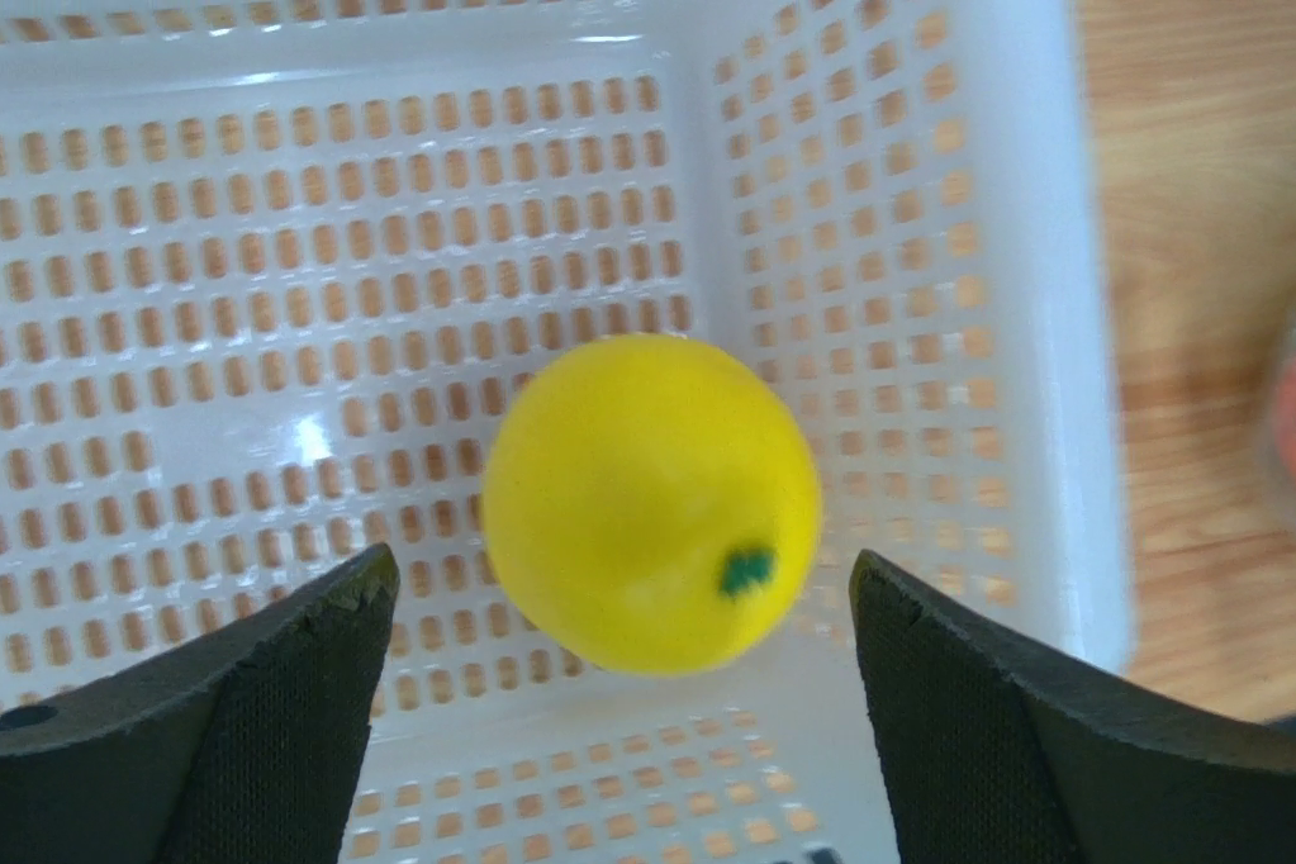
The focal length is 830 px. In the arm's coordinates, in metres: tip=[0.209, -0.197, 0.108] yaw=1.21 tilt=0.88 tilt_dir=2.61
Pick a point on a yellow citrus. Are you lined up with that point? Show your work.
Yellow citrus: at (651, 508)
Where the gripper would land if lowered vertically: (605, 555)
Offset right in the image ≈ 0.009 m
Offset up in the image ≈ 0.010 m
Image right, in the arm's axes = (cos(yaw), sin(yaw)) = (cos(1.21), sin(1.21)) = (0.353, 0.936)
Image up, in the arm's axes = (-sin(yaw), cos(yaw)) = (-0.936, 0.353)
Move = offset right × image right + offset up × image up = 0.009 × (0.353, 0.936) + 0.010 × (-0.936, 0.353) = (-0.006, 0.012) m
Target = tip + move = (0.209, -0.197) + (-0.006, 0.012) = (0.203, -0.185) m
Distance to move = √((-0.006)² + 0.012²) = 0.013 m
Lined up (within 0.02 m)? 0.013 < 0.02, so yes
